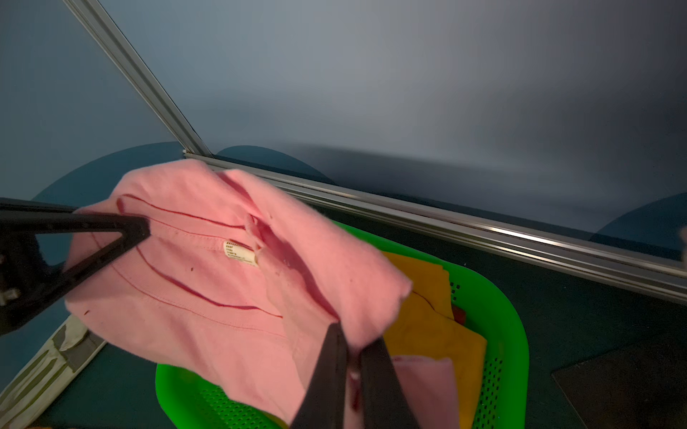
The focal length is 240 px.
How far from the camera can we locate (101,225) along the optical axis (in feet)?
0.558

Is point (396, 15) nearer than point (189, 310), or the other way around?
point (189, 310)

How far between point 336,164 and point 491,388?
0.353 metres

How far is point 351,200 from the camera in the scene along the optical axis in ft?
1.432

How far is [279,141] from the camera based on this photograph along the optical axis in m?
0.456

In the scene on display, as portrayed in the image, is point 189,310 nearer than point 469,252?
Yes

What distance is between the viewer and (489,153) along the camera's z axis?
11.53 inches

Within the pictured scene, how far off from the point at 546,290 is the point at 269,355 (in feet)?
1.238

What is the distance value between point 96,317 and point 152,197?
98 mm

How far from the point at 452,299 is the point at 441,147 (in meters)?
0.183

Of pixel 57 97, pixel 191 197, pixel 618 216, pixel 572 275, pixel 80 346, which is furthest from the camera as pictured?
pixel 80 346

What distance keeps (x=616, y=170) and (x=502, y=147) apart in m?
0.104

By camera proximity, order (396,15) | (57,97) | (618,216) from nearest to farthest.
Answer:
(396,15) < (618,216) < (57,97)

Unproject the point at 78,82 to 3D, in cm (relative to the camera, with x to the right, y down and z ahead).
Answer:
(-44.3, -19.6, 40.3)

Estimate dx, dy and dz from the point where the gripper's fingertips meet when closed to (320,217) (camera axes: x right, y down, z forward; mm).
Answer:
(-14, -47, 12)

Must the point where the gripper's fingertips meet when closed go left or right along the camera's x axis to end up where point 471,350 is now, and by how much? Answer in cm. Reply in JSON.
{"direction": "right", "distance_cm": 13.8}

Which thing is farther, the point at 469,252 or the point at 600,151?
the point at 469,252

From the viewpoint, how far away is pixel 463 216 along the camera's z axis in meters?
0.360

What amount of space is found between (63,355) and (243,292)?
1.712 ft

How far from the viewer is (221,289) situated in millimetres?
188

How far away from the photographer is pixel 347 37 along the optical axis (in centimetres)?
26.8

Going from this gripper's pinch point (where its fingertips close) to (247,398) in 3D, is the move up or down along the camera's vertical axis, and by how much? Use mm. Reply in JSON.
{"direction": "down", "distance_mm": 81}

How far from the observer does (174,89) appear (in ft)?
1.517

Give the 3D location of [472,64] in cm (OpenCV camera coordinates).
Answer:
(12.9, -13.3, 23.7)

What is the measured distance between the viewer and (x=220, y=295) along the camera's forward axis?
18.9cm

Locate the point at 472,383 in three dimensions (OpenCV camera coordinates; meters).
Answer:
(0.138, 0.172, 0.253)

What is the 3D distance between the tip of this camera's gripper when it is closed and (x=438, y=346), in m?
0.223
